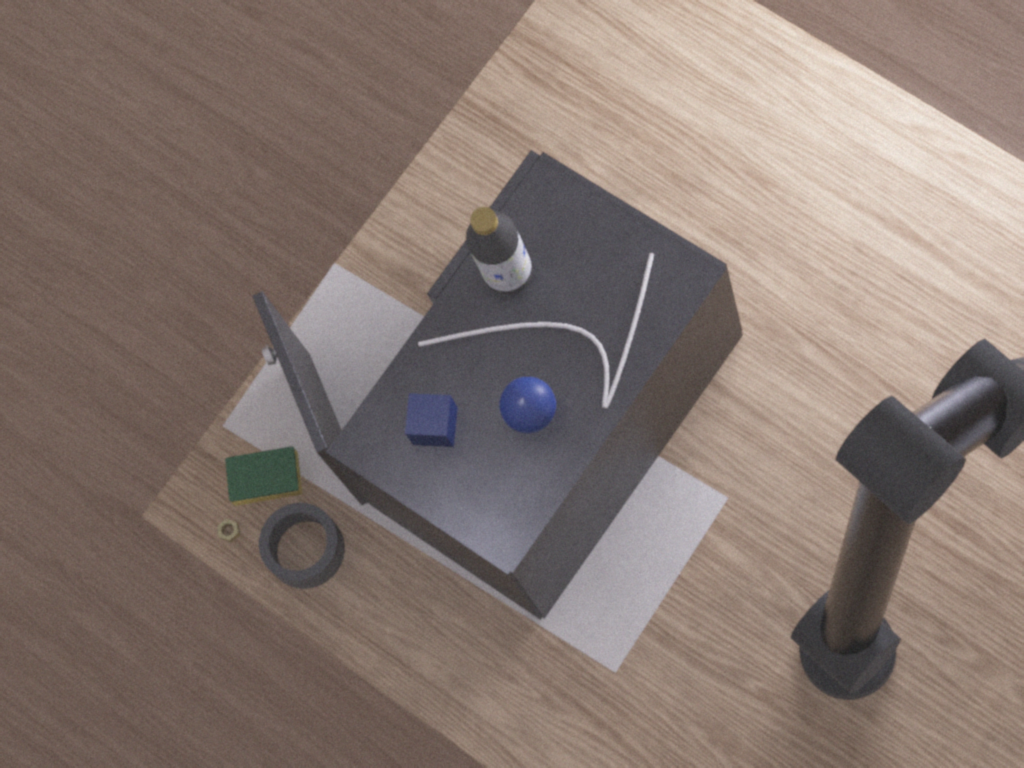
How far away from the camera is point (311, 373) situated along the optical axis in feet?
11.113

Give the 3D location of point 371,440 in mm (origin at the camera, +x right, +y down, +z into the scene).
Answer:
(-168, 68, 3162)

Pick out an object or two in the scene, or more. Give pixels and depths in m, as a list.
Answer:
- sponge [263,476]: 3.420 m
- nut [233,535]: 3.418 m

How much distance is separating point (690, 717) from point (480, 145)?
0.823 meters

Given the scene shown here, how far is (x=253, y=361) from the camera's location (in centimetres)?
416.4

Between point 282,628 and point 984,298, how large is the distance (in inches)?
49.46

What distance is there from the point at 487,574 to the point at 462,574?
12.9 cm

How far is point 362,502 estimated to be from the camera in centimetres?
340.2

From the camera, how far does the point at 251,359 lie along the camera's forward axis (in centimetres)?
416.6

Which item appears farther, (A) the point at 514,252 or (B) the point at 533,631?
(B) the point at 533,631

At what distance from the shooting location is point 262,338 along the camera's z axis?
4173 mm

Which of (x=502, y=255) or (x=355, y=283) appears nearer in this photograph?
(x=502, y=255)

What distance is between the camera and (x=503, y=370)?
3162mm

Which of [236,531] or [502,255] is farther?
[236,531]

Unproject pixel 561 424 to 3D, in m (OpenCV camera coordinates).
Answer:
(0.059, 0.048, 3.131)

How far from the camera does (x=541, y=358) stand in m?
3.159

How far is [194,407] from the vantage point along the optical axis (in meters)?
4.157

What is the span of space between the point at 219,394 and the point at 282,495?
763 millimetres
